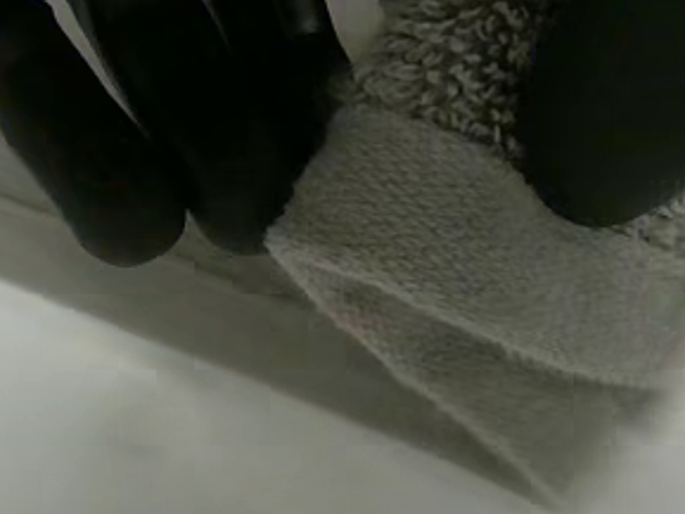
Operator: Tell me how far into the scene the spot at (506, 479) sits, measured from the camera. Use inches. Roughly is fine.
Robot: 9 inches
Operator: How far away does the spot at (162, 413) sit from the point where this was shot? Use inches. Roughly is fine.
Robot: 9 inches
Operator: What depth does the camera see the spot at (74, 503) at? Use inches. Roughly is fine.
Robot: 9 inches
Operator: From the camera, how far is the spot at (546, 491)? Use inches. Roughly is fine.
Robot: 9 inches
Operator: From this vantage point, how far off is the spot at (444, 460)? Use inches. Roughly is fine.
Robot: 9 inches
